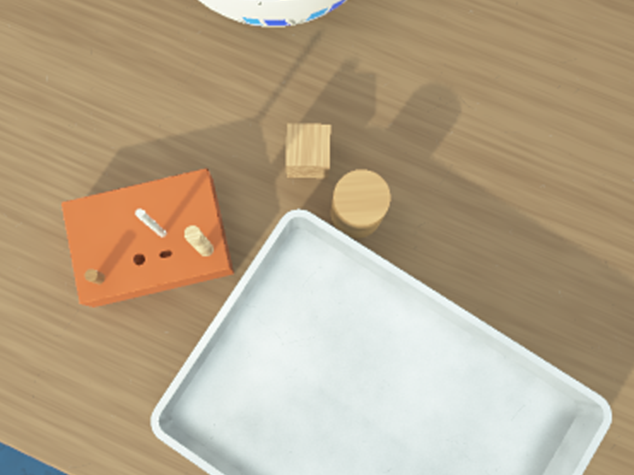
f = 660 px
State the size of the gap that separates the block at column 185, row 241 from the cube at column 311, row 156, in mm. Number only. 50
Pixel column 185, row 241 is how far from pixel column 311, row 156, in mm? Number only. 98
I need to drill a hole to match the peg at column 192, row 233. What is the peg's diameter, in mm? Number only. 9
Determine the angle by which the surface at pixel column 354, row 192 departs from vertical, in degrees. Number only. 90
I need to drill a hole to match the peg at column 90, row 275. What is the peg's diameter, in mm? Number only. 8
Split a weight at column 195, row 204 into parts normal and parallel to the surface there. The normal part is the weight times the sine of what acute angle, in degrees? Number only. 90
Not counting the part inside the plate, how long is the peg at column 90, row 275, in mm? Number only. 17
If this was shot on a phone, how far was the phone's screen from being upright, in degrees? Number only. 79
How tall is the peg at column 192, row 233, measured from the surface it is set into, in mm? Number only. 53
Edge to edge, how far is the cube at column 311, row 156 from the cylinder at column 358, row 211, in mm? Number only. 14
